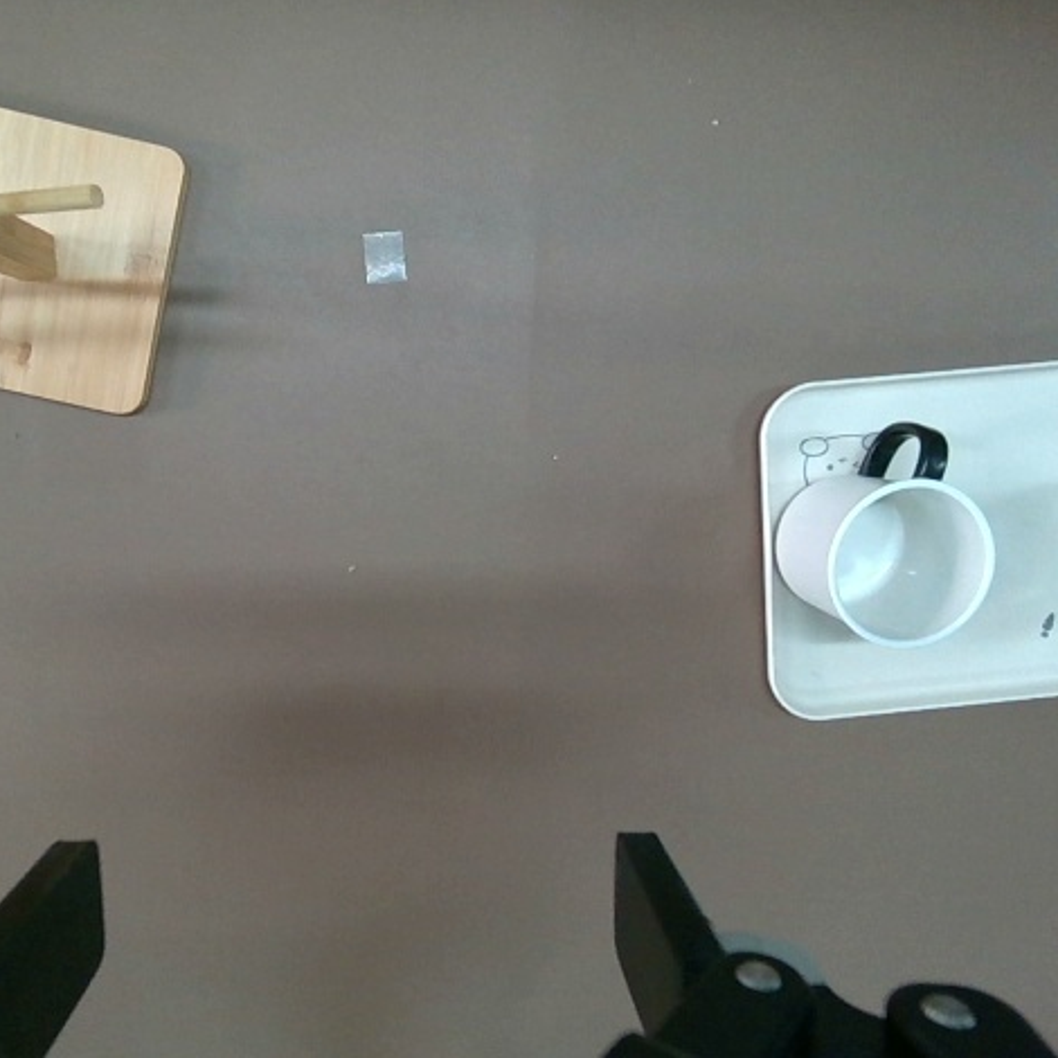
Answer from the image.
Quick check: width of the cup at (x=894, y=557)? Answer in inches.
3.8
